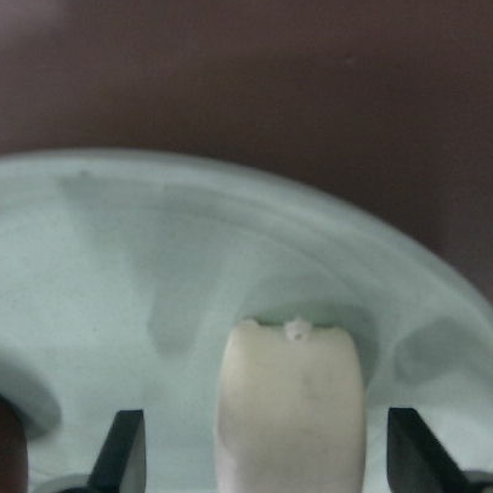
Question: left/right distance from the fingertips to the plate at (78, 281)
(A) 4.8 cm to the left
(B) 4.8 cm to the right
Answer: A

